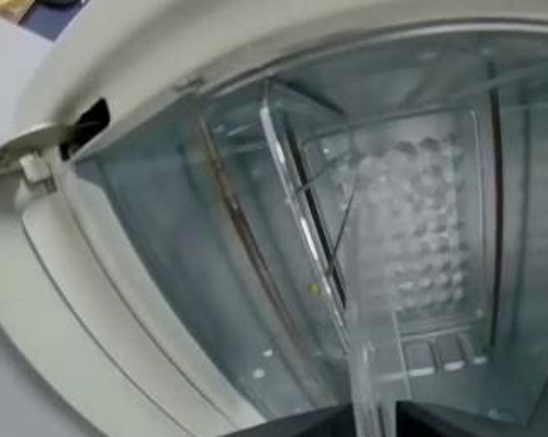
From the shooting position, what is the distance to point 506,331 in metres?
0.20

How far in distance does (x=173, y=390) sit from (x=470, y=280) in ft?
1.14

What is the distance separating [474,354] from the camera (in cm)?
22.3

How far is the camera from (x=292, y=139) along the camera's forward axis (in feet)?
0.82

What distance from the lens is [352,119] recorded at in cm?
25.8

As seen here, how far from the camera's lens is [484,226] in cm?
23.3

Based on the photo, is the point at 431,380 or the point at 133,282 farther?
the point at 431,380

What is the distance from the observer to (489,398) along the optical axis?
162 millimetres

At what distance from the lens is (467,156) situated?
0.747ft

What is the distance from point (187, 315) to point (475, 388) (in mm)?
311

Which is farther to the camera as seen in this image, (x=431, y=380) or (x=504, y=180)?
(x=431, y=380)

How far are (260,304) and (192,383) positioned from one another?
0.08 metres

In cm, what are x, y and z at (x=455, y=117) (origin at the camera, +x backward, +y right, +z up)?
(-22.3, 17.8, 11.9)

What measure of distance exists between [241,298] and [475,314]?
0.33 metres

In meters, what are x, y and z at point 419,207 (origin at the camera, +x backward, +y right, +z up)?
(-0.264, 0.164, 0.019)

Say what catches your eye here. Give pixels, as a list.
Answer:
- baking tray (362, 390)

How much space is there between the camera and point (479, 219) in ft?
0.78

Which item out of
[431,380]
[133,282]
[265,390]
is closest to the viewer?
[133,282]
